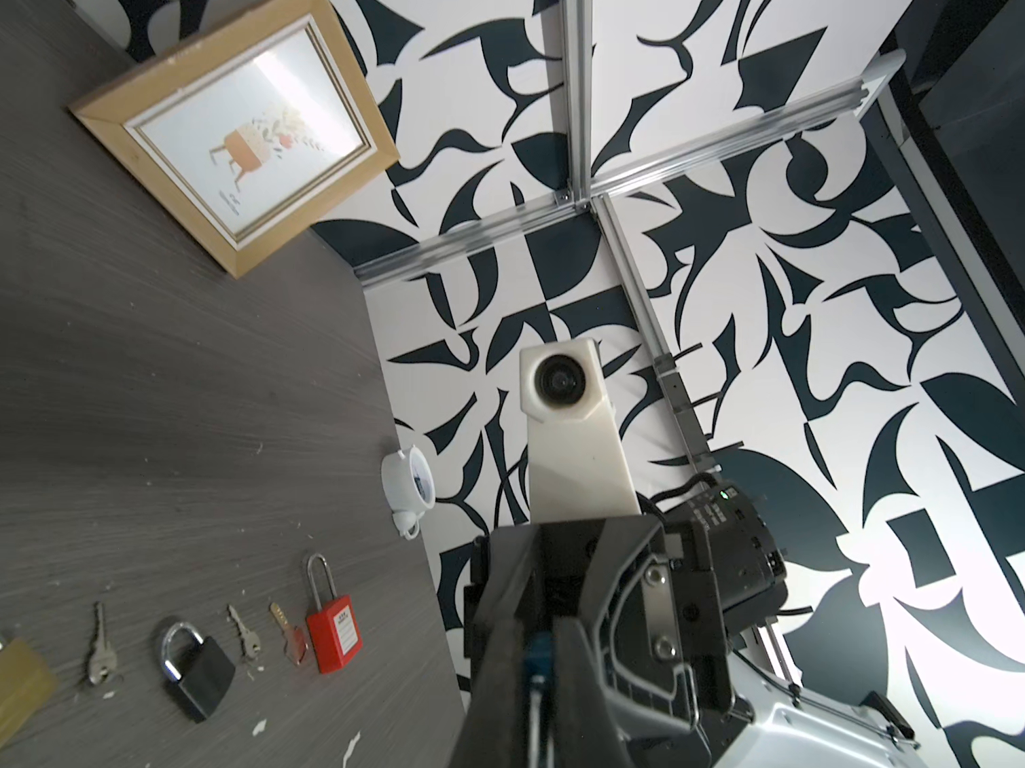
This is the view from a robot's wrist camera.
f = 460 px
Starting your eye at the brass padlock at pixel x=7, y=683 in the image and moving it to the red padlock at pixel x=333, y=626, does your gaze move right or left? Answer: right
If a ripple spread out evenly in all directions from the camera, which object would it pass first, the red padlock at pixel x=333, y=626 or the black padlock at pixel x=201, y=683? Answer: the black padlock
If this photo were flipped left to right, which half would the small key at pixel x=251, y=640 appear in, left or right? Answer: right
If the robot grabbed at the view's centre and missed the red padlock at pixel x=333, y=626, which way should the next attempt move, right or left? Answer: left
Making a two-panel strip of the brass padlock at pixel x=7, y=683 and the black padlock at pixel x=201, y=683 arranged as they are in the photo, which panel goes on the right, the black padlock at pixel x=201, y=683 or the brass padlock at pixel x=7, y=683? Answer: the black padlock
